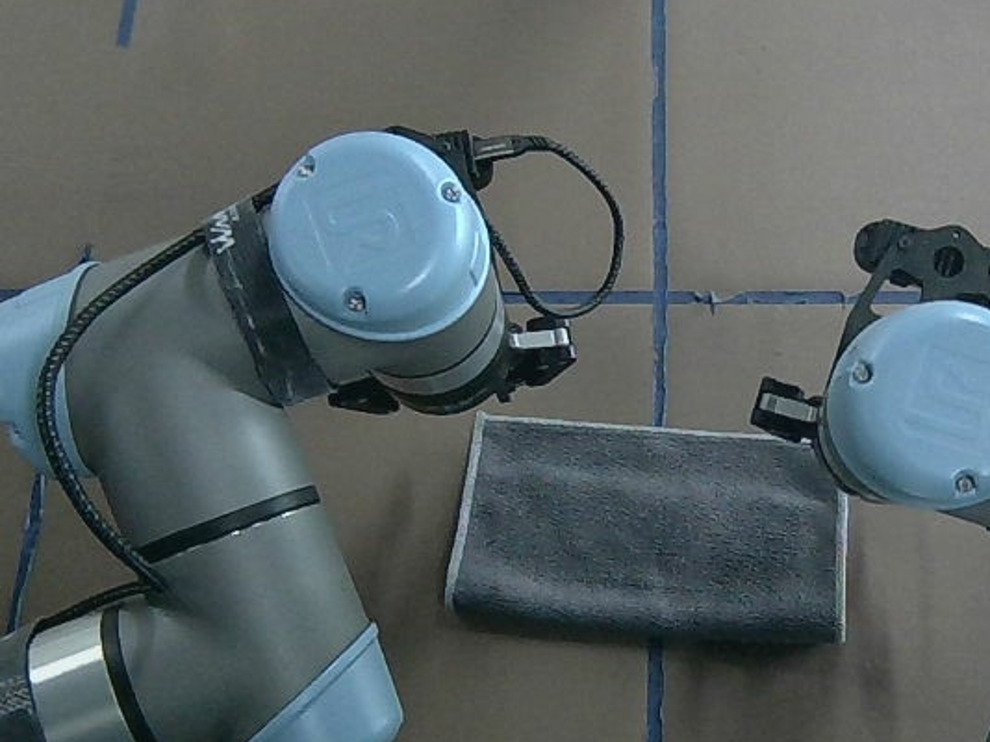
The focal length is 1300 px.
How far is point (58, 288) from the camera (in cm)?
49.2
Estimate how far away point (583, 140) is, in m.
0.940
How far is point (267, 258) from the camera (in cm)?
48.9
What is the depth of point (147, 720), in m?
0.482
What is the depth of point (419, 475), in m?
0.853
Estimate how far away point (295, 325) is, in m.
0.492
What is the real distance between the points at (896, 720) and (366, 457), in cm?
38.2
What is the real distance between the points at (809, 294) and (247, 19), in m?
0.475
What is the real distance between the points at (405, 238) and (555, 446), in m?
0.387
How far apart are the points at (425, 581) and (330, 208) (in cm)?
39.2
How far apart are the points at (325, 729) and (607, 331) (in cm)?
44.5
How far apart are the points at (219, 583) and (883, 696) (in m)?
0.443
